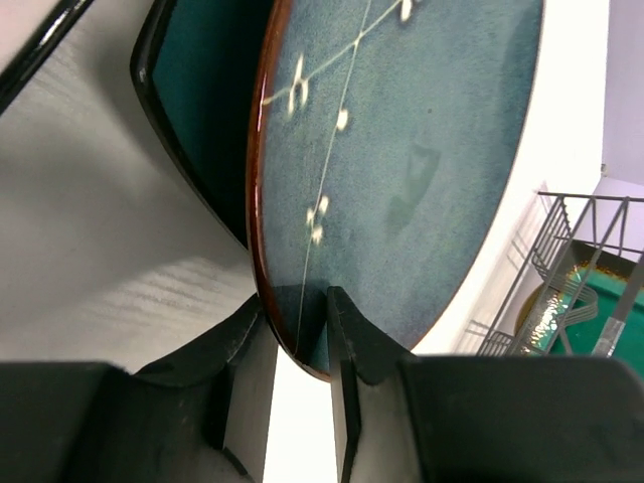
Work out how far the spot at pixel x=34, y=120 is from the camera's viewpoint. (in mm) Approx. 95 mm
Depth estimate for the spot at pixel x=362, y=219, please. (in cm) Approx. 16.0 cm
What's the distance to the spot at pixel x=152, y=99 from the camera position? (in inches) Approx. 3.6 in
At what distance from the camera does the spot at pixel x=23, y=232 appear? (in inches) Approx. 4.0 in
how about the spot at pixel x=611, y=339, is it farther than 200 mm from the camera Yes
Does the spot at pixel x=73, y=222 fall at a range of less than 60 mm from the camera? No
